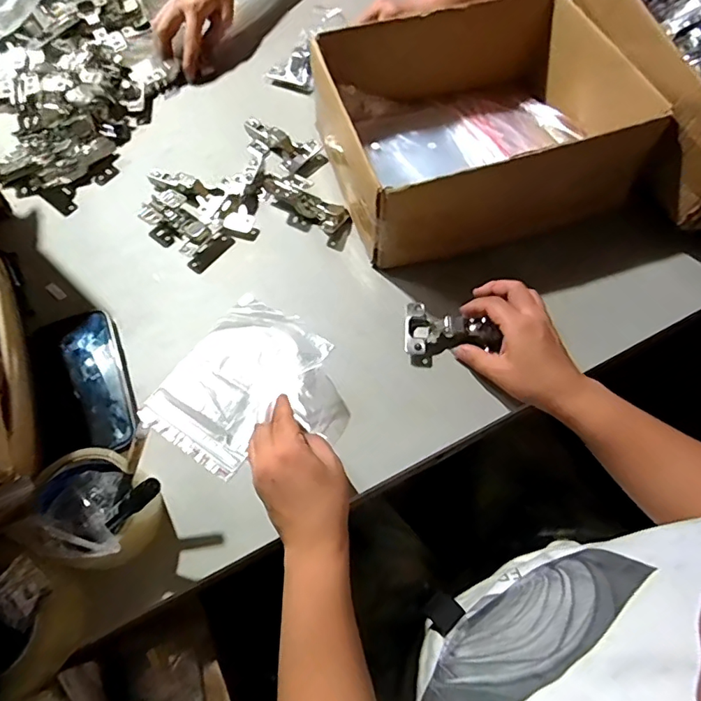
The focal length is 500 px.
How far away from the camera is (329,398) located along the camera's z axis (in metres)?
0.498

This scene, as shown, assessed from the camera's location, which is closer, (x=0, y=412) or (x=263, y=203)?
(x=0, y=412)

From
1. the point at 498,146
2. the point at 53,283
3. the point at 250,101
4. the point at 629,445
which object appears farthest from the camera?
the point at 250,101

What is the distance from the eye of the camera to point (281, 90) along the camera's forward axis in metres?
0.708

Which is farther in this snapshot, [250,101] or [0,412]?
[250,101]

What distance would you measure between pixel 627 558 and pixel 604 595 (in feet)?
0.102

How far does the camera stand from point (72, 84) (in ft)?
2.186

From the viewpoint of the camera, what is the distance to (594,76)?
584 mm

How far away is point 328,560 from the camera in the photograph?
0.397 metres

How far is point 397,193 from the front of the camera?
18.50 inches

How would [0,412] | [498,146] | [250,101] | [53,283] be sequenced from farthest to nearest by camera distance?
[250,101] → [498,146] → [53,283] → [0,412]

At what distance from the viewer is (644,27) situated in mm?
507

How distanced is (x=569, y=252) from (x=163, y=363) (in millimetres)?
473

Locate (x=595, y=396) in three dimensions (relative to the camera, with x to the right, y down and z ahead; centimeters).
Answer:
(22.0, 4.2, 45.1)

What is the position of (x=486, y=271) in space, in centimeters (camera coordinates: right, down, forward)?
(15.8, -9.2, 58.4)

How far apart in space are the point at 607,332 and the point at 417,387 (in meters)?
0.224

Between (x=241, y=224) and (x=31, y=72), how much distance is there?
0.415 meters

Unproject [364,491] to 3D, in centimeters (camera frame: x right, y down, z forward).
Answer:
(1.2, 13.0, 46.1)

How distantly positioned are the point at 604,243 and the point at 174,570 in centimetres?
57.0

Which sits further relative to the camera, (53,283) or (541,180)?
(53,283)

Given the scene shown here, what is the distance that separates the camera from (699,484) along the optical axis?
41.8cm

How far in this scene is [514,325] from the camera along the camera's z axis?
0.468m

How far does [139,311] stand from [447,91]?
0.490 meters
